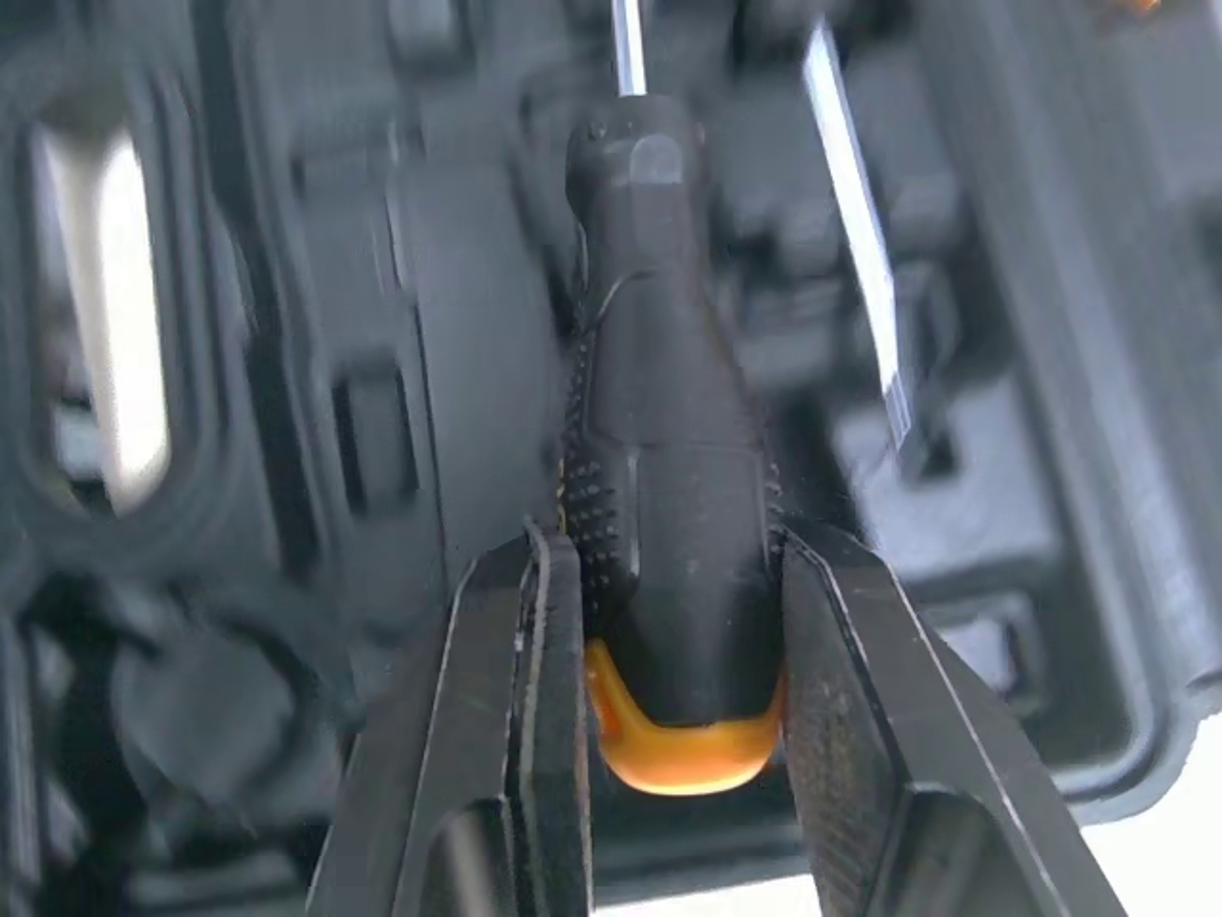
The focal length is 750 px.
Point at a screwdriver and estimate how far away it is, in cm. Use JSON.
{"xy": [669, 488], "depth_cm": 8.3}
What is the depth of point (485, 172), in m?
0.135
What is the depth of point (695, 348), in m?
0.088
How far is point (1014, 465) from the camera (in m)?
0.118
